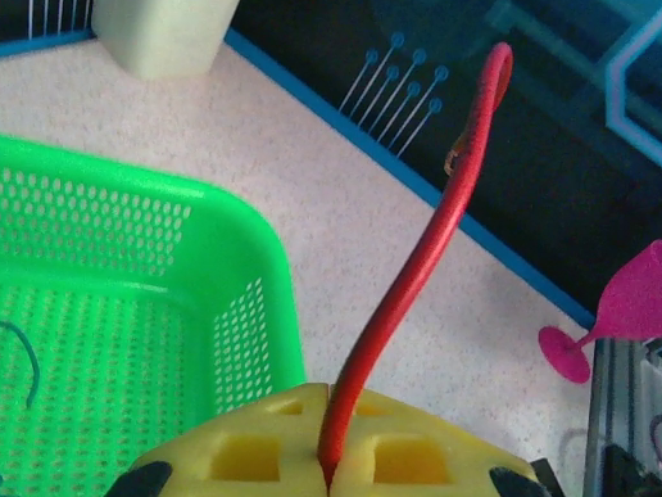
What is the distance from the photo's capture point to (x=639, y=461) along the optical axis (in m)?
0.54

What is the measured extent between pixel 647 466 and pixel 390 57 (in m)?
0.56

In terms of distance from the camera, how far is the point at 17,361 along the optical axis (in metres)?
0.32

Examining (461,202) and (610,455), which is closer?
(461,202)

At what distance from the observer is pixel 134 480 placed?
61mm

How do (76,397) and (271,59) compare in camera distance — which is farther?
(271,59)

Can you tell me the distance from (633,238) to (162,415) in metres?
0.59

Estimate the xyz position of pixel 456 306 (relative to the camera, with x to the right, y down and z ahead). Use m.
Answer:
(0.140, 0.064, 0.566)

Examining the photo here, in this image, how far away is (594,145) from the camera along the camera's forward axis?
0.60m

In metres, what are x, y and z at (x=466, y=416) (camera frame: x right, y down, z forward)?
(0.126, 0.156, 0.472)

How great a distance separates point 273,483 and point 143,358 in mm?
327

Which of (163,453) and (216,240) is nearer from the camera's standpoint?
(163,453)

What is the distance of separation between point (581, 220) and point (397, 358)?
0.35 metres

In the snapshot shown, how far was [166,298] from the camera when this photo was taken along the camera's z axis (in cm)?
39.6

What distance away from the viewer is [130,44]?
536 mm

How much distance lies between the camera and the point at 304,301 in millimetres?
468

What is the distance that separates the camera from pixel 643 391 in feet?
2.08

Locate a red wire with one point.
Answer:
(418, 256)
